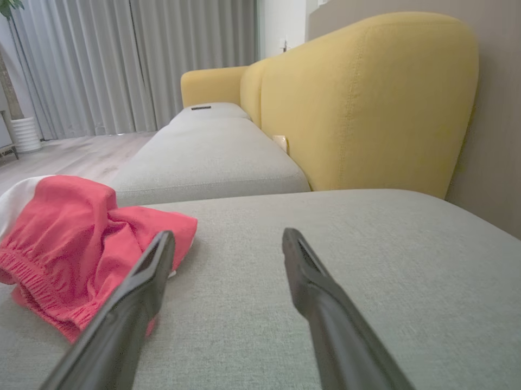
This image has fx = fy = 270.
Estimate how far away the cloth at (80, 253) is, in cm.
24.5
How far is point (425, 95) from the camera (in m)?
0.533
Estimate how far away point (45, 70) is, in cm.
333.8
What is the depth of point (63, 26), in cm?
313.8
